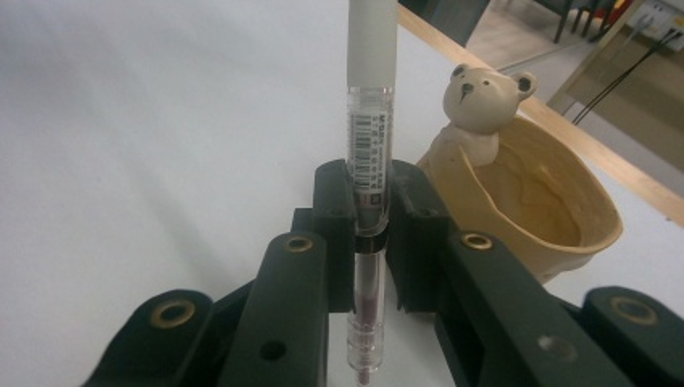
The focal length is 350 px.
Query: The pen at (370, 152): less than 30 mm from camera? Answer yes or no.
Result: No
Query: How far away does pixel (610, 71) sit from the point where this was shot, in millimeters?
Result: 1185 mm
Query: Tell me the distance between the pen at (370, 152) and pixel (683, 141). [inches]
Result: 61 in
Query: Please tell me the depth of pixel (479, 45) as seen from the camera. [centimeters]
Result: 225 cm
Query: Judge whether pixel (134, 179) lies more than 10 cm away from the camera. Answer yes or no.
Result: Yes
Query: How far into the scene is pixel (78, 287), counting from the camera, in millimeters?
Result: 139 mm
